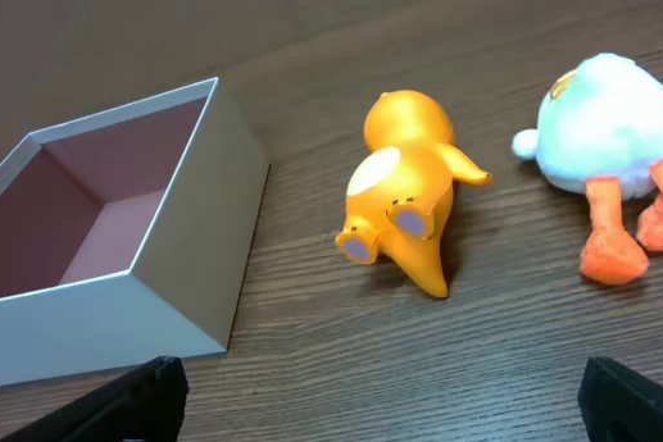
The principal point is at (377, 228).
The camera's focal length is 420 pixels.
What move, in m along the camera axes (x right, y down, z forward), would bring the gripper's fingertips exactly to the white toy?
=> 0.123, -0.079, 0.125
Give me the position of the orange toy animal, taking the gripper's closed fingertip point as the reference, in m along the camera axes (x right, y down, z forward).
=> 0.012, -0.055, 0.122
